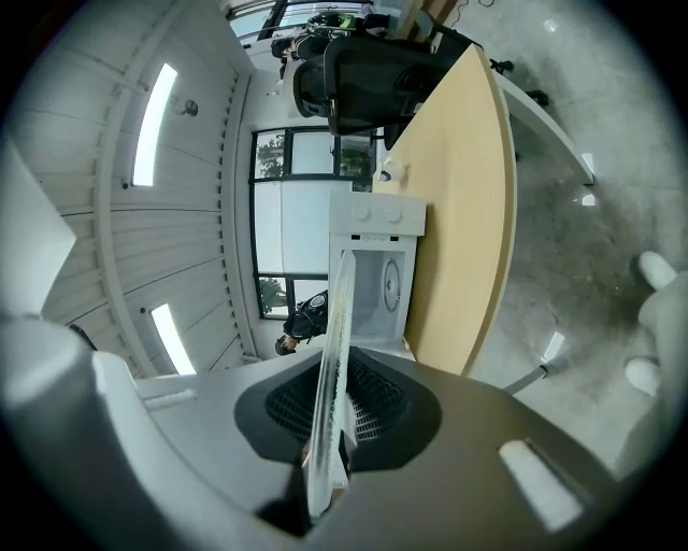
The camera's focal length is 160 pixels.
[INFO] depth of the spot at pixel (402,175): 497mm
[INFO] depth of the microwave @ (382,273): 658mm
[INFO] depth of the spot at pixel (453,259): 278mm
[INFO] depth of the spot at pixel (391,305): 558mm
